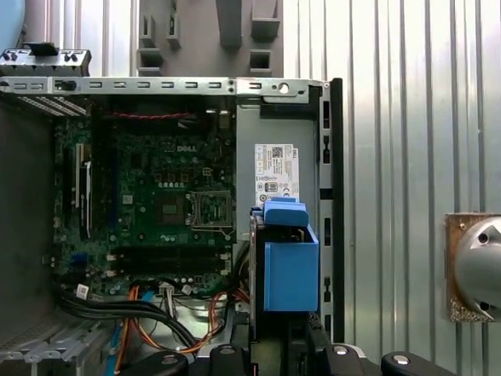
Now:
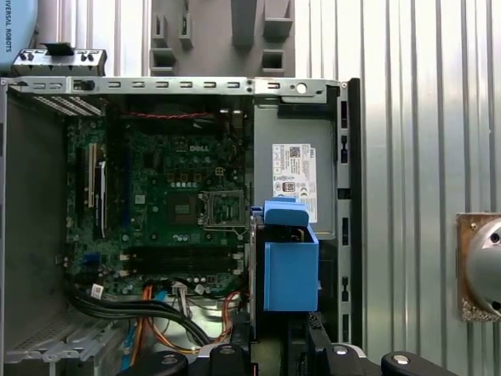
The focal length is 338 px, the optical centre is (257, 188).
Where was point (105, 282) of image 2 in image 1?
[92, 283]
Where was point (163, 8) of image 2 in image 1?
[150, 8]
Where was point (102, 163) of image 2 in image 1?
[88, 163]
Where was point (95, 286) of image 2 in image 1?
[80, 286]
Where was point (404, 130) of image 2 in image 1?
[393, 130]
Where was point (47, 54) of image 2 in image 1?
[30, 54]
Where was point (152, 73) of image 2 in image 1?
[140, 74]
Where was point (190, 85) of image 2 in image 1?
[171, 85]
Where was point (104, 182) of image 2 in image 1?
[89, 182]
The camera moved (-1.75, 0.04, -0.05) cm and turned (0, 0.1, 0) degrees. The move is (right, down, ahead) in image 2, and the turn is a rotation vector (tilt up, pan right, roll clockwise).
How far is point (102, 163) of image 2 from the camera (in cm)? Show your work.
Match in image 1: (88, 163)
Lens distortion: small
Without the rotation = (88, 163) rotated by (0, -0.1, 0) degrees = (87, 163)
Disparity in x = 87 - 102 = -15 px
Pixels from centre = 87 - 257 = -170 px
Depth = (focal length * move right - pixels from centre * move ahead) / disparity = (338 * (-1.75) - (-170) * (-0.05)) / (-15) = (-591.5 - 8.5) / (-15) = -600 / (-15) = 40.0 cm
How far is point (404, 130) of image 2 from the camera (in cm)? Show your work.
Match in image 1: (393, 130)
Lens distortion: small
Without the rotation = (393, 130) rotated by (0, -0.1, 0) degrees = (392, 130)
Disparity in x = 392 - 404 = -12 px
Pixels from centre = 392 - 257 = 135 px
Depth = (focal length * move right - pixels from centre * move ahead) / disparity = (338 * (-1.75) - 135 * (-0.05)) / (-12) = (-591.5 - (-6.75)) / (-12) = -584.75 / (-12) = 48.7 cm
